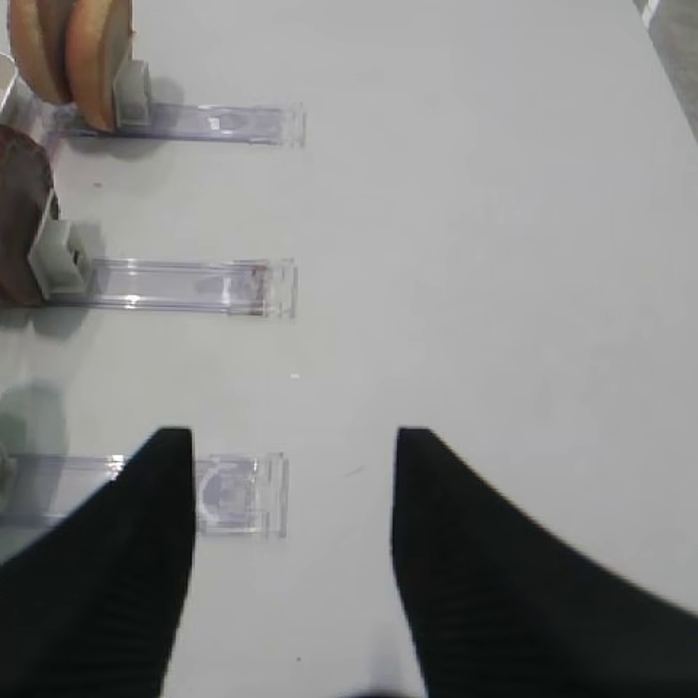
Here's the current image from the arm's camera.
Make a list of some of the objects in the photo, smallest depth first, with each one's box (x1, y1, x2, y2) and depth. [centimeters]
1. toy burger bun: [7, 0, 76, 105], 40.2 cm
2. clear plastic rail: [48, 259, 297, 318], 41.0 cm
3. toy burger bun: [65, 0, 132, 132], 41.6 cm
4. clear plastic rail: [51, 103, 305, 148], 49.6 cm

